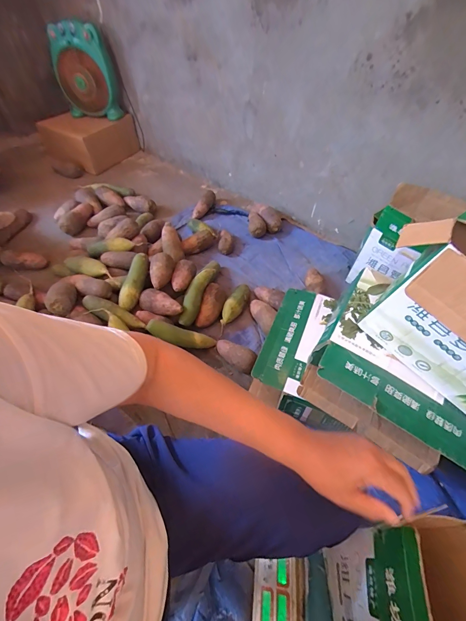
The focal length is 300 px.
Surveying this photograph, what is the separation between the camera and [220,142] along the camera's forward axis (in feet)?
4.125

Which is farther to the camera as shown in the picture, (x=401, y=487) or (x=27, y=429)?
(x=401, y=487)

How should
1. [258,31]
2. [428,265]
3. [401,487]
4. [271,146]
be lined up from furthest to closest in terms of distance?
[271,146]
[258,31]
[428,265]
[401,487]

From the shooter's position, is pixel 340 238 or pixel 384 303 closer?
pixel 384 303

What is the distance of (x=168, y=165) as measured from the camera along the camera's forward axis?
1.431 metres

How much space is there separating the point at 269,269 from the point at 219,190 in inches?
21.77

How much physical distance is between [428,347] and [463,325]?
10.4 cm

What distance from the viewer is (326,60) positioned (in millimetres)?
889

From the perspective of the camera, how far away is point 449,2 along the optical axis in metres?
0.676

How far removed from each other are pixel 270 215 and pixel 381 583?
3.868 feet

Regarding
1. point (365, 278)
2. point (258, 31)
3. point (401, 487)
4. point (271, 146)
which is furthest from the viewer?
point (271, 146)

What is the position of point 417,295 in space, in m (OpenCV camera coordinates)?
(0.296, -0.023, 0.477)

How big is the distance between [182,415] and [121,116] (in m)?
1.517

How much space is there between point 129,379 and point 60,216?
1096mm

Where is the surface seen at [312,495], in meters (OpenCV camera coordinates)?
(0.097, 0.227, 0.365)

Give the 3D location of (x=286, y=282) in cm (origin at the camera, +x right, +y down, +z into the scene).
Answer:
(20.2, -10.6, 112.8)

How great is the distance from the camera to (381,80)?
2.782 ft

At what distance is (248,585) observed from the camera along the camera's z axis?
24.06 inches

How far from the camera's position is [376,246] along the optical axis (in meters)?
0.946

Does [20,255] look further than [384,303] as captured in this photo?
Yes

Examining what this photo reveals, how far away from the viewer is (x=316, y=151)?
1.091m

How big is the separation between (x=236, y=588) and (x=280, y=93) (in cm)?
138.9

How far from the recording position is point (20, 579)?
0.181 metres
